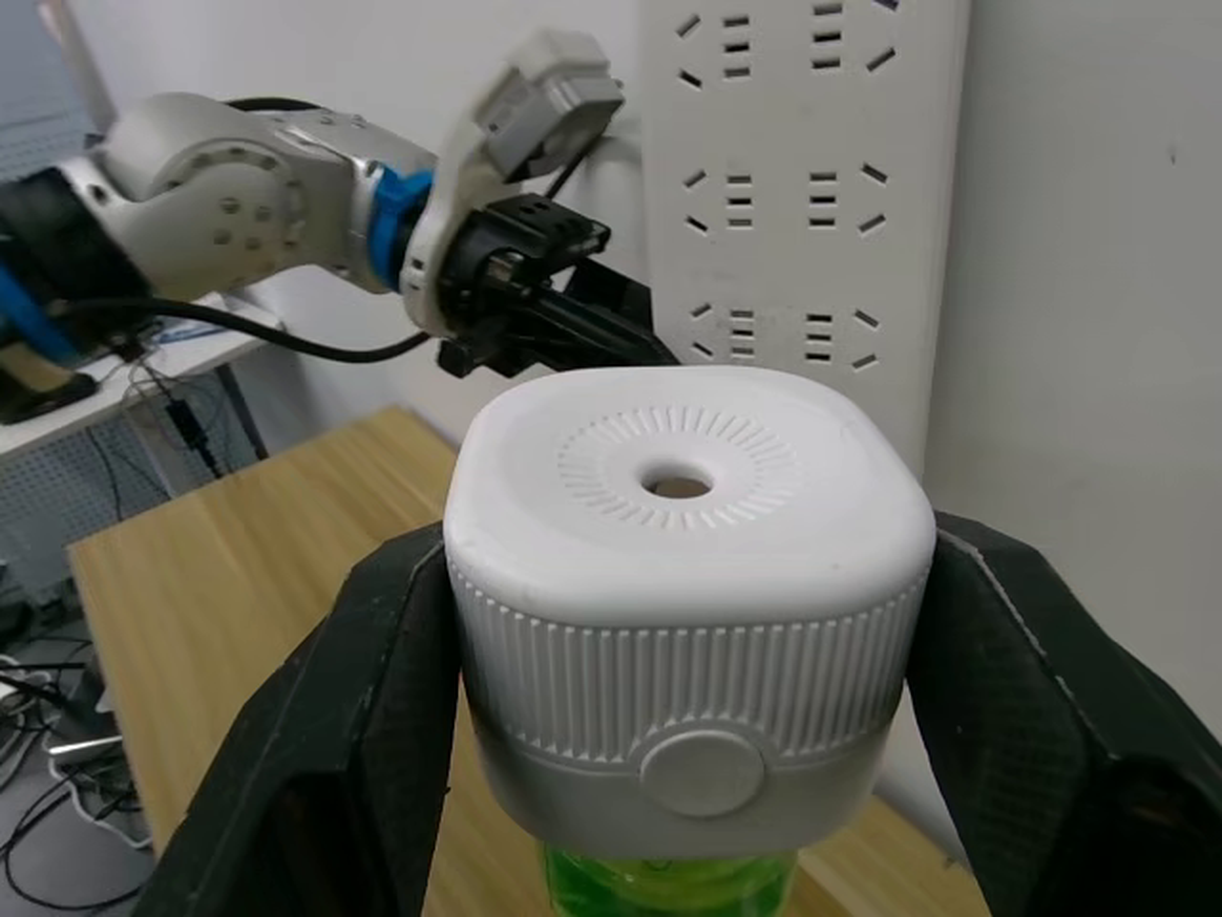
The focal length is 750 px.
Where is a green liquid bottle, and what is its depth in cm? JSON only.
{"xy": [659, 889], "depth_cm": 9.1}
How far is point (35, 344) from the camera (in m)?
0.260
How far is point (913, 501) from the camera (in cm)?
8.4
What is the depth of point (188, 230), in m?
0.267
